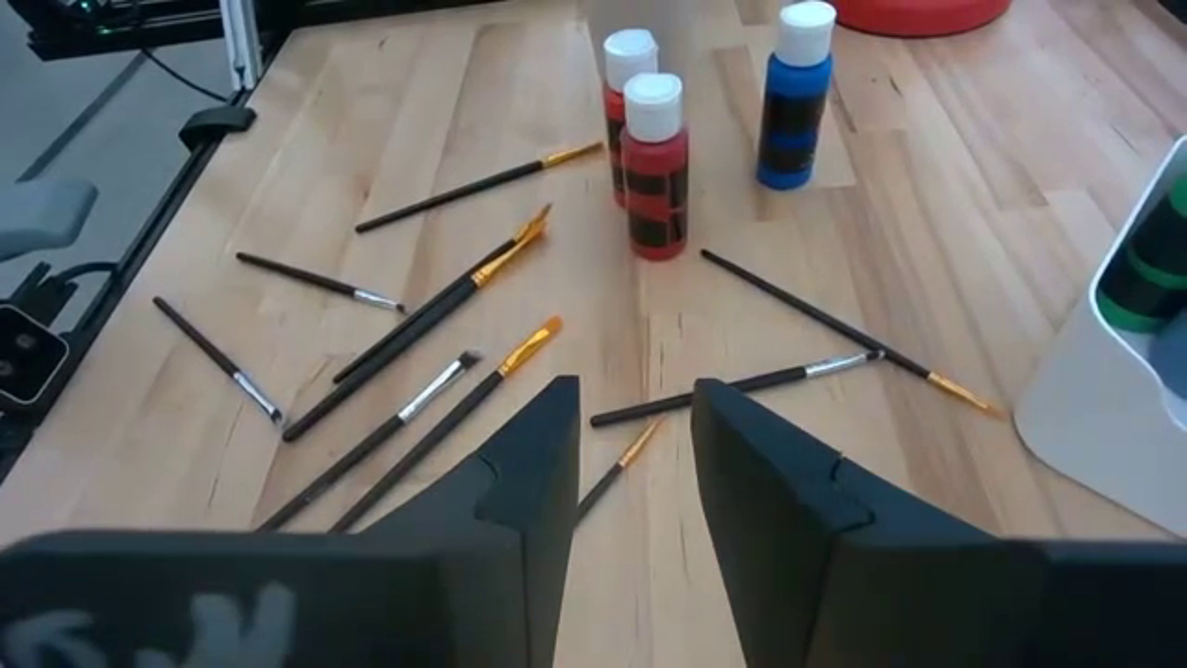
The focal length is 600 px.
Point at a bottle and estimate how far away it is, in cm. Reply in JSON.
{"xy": [653, 136], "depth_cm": 28.2}
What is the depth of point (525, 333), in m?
0.325
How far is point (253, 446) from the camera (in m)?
0.302
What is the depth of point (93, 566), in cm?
3.3
